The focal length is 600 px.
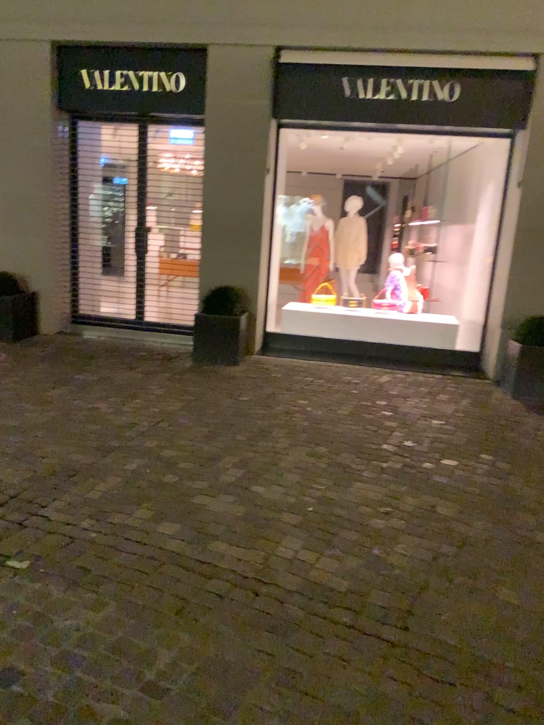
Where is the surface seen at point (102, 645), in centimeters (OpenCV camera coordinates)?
(-56, 97, 200)

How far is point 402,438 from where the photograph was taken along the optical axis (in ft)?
13.8

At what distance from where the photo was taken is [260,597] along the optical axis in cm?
235

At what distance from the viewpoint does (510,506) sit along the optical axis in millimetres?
3252

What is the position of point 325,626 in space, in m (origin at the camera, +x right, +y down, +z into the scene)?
(0.20, 0.99, 2.21)

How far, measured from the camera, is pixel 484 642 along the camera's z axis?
217 cm

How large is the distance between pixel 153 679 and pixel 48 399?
121 inches

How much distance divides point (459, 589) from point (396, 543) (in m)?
0.39

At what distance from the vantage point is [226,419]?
4.37m

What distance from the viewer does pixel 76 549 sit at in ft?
8.53

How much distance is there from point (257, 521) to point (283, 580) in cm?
50

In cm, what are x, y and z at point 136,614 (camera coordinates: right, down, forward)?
(-49, 94, 218)

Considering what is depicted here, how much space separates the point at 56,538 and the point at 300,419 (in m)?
2.16

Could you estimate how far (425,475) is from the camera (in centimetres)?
361

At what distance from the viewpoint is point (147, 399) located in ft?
15.4

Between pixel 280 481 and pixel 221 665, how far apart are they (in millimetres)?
1511

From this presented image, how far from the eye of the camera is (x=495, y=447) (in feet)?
13.5

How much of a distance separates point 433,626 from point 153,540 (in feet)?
4.07
